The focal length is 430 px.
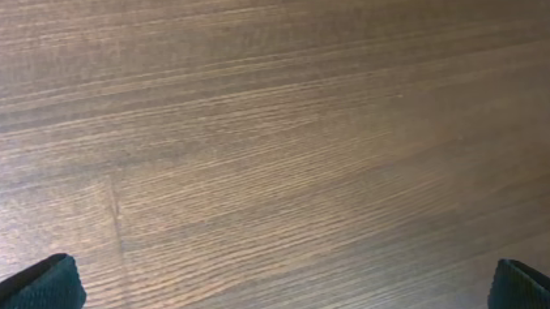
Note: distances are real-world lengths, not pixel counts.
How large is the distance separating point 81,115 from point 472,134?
32.2 centimetres

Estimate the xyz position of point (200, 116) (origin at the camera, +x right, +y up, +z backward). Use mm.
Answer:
(-57, 29, -324)

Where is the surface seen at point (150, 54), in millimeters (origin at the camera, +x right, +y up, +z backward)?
(-97, 78, -327)

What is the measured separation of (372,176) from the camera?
344mm

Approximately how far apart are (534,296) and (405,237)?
0.267 meters

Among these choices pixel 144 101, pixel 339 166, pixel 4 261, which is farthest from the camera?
pixel 339 166

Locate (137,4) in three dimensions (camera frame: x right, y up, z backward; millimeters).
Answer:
(-110, 120, -333)

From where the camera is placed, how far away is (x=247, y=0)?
35.4 centimetres

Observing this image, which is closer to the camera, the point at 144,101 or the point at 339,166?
the point at 144,101

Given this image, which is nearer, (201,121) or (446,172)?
(201,121)

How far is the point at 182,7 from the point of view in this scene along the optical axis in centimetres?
34.0

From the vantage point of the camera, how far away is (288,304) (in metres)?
0.309

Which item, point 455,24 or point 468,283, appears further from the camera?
point 455,24

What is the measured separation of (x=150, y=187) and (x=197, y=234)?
47mm

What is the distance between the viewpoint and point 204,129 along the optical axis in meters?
0.323

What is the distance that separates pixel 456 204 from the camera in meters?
0.354

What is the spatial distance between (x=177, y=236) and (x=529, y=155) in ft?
1.036

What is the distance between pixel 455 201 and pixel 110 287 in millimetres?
272

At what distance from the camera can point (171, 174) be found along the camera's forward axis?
311 millimetres

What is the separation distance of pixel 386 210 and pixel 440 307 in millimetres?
84

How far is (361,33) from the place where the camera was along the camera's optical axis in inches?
14.62

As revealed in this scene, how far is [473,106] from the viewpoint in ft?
1.243

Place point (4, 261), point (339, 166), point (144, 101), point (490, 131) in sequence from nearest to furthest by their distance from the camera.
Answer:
point (4, 261)
point (144, 101)
point (339, 166)
point (490, 131)
